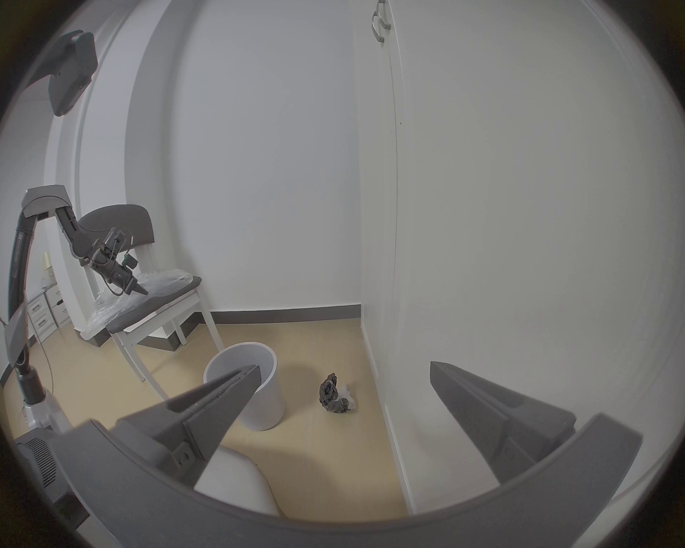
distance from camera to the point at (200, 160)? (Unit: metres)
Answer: 0.711 metres.
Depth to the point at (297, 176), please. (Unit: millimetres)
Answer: 799 millimetres.
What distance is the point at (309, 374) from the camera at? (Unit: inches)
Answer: Maybe 28.4 inches.
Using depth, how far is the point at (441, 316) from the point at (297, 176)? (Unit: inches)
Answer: Around 33.9 inches.
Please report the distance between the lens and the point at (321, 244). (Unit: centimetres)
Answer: It's roughly 92.8 centimetres from the lens.
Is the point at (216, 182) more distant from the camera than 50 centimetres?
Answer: yes
